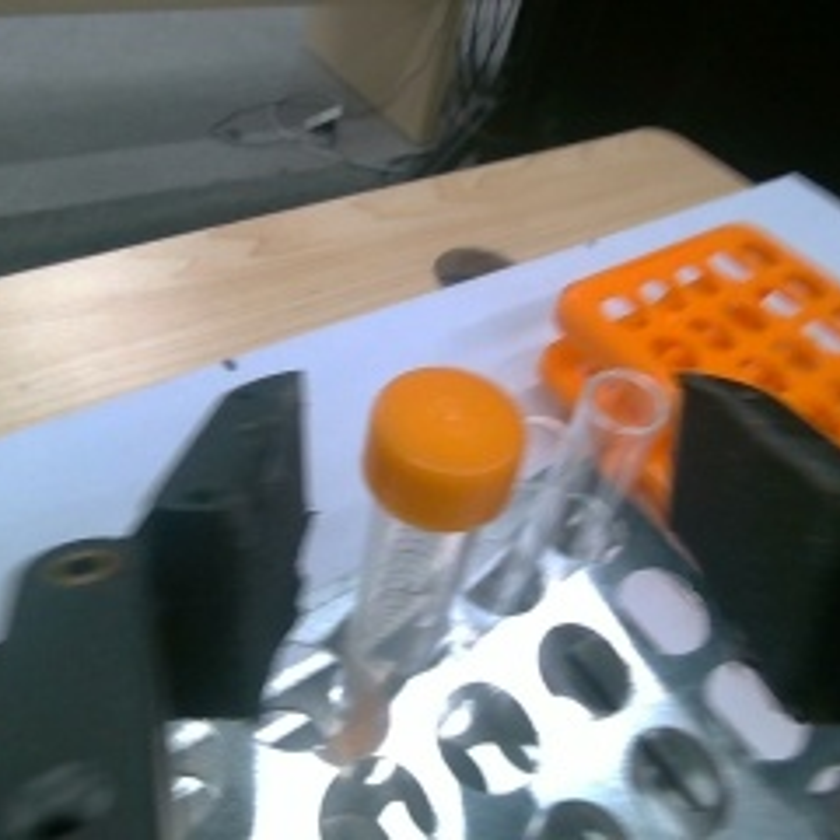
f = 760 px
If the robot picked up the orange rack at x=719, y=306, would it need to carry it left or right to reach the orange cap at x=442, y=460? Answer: Left.
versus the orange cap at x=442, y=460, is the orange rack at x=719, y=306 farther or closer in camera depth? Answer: Farther.
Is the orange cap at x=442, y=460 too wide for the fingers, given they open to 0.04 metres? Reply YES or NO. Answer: NO.
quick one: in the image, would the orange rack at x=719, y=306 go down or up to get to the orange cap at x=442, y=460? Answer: Down.
